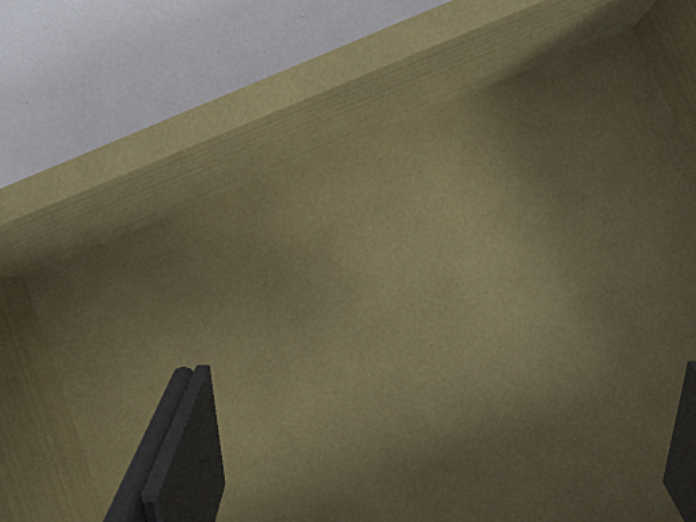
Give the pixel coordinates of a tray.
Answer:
(416, 283)

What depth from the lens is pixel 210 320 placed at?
0.159m

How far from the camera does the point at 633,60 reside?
149mm

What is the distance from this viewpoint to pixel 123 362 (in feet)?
0.528

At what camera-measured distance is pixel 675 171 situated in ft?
0.486

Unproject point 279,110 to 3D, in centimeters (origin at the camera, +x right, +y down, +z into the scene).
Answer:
(-1.2, -2.6, 11.2)

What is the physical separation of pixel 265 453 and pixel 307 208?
5.9cm

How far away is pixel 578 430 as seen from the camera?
15.0cm

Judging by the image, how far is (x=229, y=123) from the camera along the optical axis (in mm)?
113

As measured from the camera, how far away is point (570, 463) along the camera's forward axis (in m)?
0.150

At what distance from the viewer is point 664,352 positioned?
0.485 ft

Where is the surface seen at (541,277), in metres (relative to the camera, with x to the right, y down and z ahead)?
(0.045, 0.004, 0.151)
